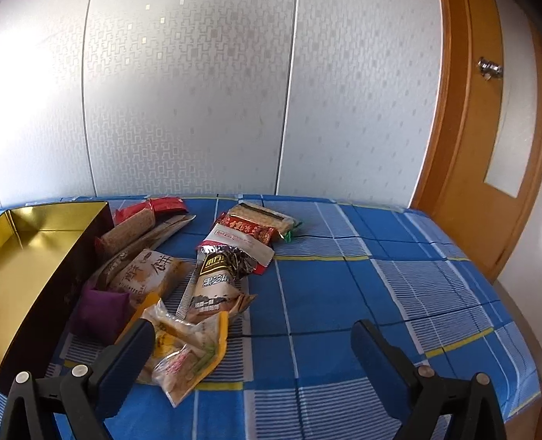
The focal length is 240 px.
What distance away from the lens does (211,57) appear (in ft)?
1.03

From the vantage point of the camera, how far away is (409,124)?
16.25 inches

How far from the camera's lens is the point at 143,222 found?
0.27m

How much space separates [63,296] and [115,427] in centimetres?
12.6

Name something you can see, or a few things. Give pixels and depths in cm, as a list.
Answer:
- yellowish cracker pack (261,215): 32.2 cm
- blue plaid tablecloth (354,289): 24.0 cm

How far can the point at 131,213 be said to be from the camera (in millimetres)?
303

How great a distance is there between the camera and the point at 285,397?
0.14 m

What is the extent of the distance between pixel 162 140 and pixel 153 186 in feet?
0.30

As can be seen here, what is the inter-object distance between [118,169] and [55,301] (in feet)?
1.03

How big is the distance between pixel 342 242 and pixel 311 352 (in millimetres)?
176

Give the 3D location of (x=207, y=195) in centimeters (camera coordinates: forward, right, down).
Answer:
(38.9, -10.6, -4.2)

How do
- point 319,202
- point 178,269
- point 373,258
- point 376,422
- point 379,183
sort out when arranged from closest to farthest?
point 376,422, point 178,269, point 373,258, point 319,202, point 379,183

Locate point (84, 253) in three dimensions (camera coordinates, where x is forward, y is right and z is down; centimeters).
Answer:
(19.0, -19.2, 2.9)

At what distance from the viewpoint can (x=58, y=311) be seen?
0.14 m

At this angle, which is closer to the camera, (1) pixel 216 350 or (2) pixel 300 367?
(1) pixel 216 350

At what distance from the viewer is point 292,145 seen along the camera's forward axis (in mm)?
411

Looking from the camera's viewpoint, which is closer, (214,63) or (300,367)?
(300,367)

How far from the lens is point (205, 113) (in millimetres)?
362
